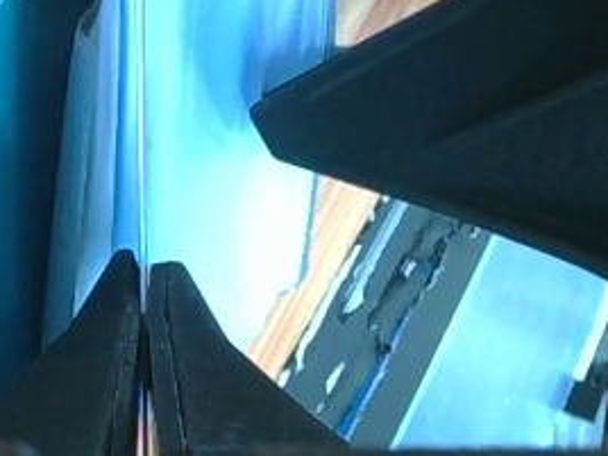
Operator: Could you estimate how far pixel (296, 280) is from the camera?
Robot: It's about 25.6 cm away.
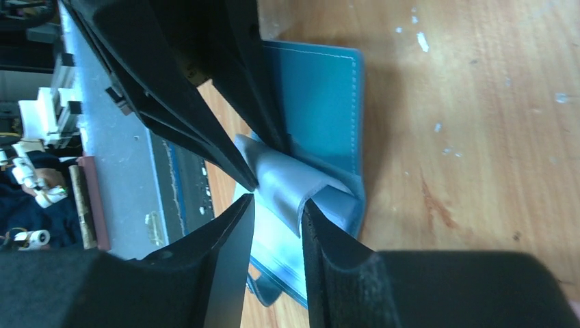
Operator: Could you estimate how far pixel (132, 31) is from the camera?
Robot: It's about 10.8 cm away.
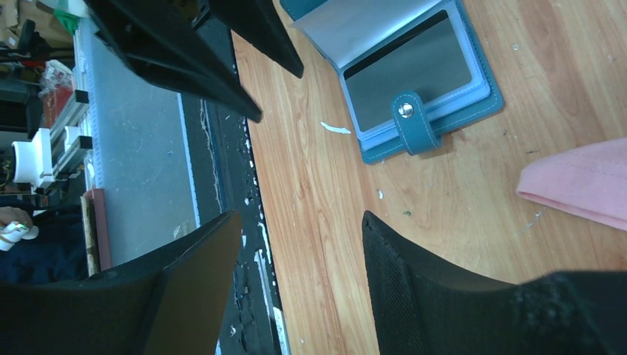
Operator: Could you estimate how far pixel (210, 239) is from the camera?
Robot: It's about 10.5 cm away.
